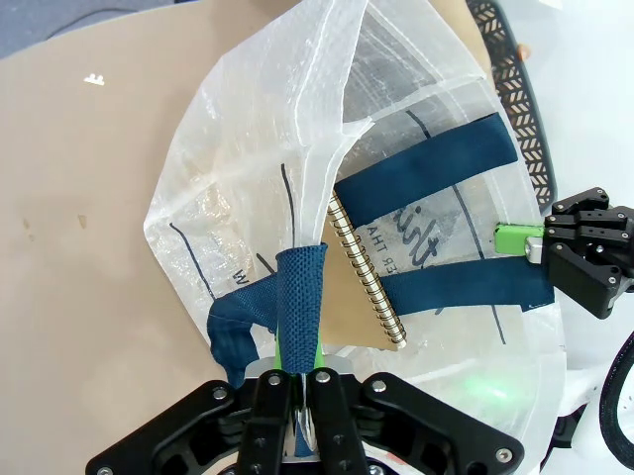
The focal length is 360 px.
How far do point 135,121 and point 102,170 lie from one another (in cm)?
5.7

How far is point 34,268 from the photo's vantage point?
256 millimetres

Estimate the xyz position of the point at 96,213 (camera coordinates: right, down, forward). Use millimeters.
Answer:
(-192, -29, 286)

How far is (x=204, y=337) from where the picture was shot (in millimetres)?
334

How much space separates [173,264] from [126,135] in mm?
131

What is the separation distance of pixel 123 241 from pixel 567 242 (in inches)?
13.95

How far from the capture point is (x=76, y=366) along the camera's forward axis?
274 millimetres

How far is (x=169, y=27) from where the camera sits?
0.309 m

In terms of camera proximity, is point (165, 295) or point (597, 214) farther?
point (165, 295)

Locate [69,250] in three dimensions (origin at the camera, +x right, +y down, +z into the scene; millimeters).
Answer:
(-215, 5, 274)

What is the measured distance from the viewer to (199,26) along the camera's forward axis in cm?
32.4

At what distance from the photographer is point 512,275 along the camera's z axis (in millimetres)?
236

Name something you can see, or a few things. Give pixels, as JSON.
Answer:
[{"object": "notebook", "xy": [369, 270]}]

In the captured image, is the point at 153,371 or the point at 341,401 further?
the point at 153,371

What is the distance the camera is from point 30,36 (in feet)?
0.772

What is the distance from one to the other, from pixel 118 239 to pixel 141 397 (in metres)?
0.154

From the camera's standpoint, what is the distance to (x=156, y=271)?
0.314m

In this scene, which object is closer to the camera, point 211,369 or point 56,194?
point 56,194
